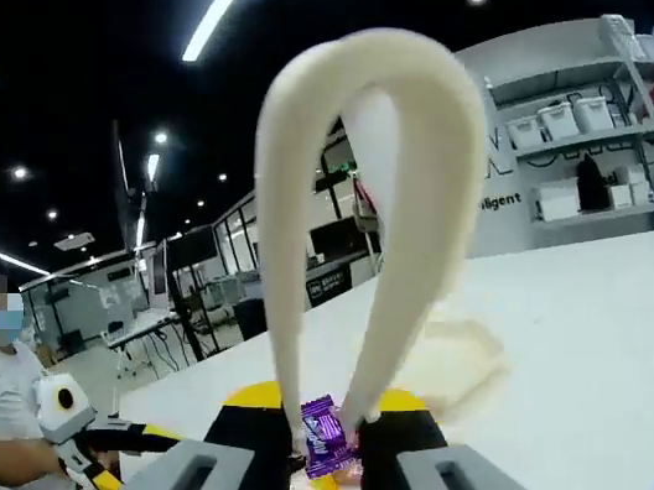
i need the depth for the shallow beige container seen at (461, 354)
Report lengths in centimeters. -> 32.8 centimetres
What distance separates the spot at (343, 187) from the camera, in centimeters? -> 378.1 centimetres
Depth reading at the spot at (218, 52), in centimeters? -> 181.6 centimetres
Find the distance between the spot at (253, 363) and the camera. Report lengths in centimeters. -> 53.6 centimetres
What's the distance from my viewpoint to the spot at (498, 314), in centimeters? -> 42.2 centimetres
